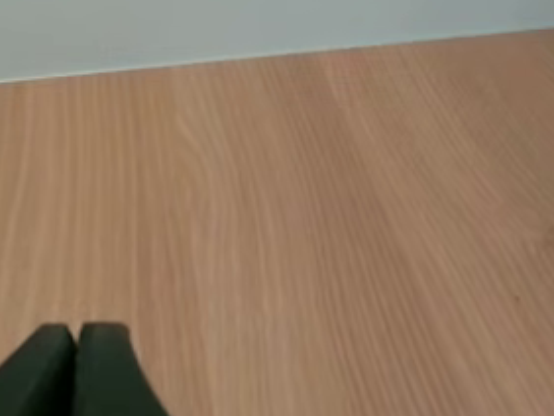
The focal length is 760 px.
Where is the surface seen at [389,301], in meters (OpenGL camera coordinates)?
(0.041, -0.034, -0.297)

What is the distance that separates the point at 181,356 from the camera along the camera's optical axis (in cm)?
27.4

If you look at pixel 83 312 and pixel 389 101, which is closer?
pixel 83 312

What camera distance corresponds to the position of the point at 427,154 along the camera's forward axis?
0.367 m

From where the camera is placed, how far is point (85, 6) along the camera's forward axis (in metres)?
0.394

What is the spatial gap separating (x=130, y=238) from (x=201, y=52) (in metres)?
0.149

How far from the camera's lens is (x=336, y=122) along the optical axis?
386mm

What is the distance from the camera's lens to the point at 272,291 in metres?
0.299

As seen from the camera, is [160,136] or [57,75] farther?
[57,75]

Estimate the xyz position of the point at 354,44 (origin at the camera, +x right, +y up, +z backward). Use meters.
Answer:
(0.044, 0.095, -0.443)

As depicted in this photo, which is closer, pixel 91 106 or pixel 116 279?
pixel 116 279

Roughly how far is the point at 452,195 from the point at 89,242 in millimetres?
158

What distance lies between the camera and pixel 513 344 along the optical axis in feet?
0.930

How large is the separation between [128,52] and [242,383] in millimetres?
223

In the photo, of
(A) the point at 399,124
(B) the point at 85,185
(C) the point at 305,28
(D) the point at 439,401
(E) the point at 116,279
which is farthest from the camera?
(C) the point at 305,28

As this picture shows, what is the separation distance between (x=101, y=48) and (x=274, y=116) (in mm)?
107

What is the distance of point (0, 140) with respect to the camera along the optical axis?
1.221 feet

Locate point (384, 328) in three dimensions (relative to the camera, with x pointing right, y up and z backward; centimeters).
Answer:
(3.7, -4.3, -28.7)

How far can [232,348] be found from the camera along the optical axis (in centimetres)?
27.7

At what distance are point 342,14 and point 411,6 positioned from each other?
0.039 m

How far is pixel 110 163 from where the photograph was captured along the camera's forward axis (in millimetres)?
358

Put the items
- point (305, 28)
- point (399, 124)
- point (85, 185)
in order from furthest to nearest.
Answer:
1. point (305, 28)
2. point (399, 124)
3. point (85, 185)

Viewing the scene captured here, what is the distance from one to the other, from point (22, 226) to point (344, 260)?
0.453 ft
